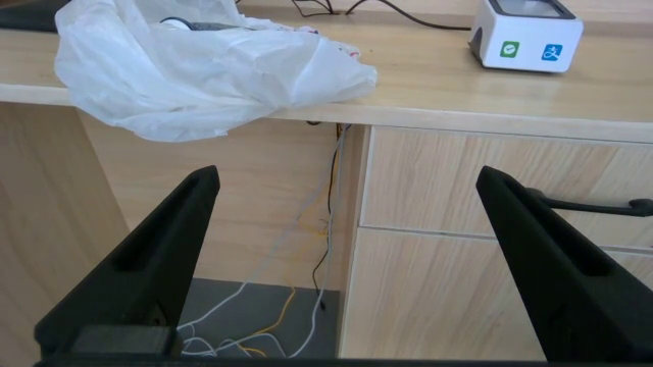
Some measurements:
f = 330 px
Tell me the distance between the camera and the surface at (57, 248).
approx. 0.881 meters

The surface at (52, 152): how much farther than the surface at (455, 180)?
approx. 0.479 meters

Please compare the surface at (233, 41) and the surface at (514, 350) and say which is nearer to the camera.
the surface at (233, 41)

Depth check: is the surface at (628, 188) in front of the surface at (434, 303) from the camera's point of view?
yes

